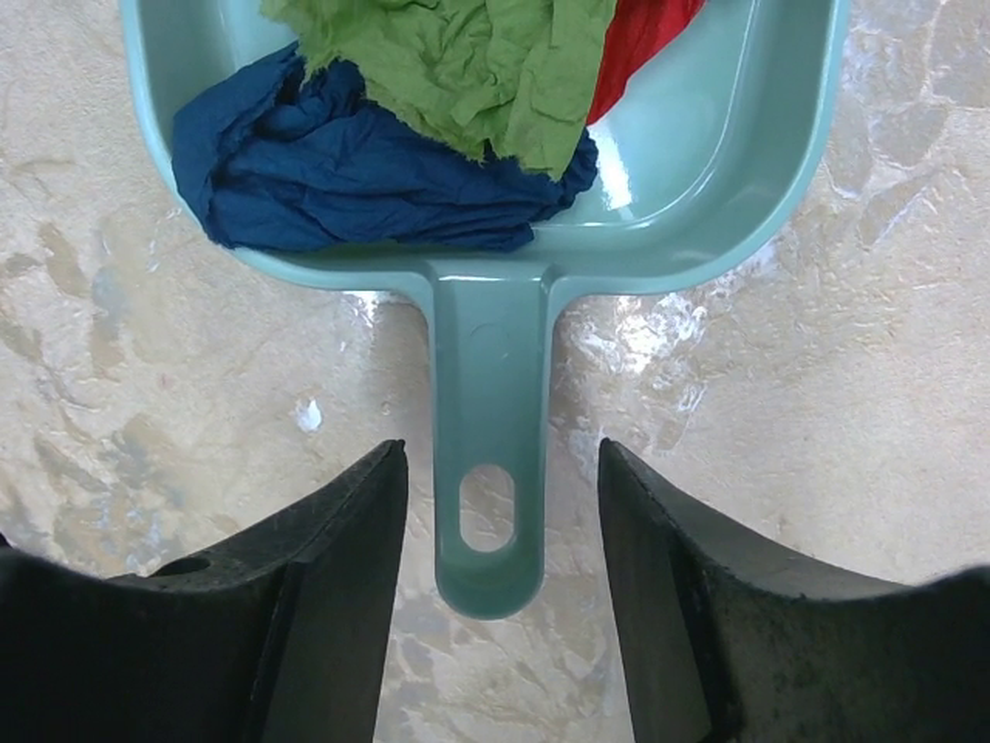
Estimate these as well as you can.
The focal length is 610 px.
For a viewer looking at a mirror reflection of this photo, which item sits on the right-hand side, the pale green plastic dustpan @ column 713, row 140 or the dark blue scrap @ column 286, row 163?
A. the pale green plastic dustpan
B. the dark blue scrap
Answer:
B. the dark blue scrap
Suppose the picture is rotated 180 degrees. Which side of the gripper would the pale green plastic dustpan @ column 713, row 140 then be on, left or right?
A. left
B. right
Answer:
A. left
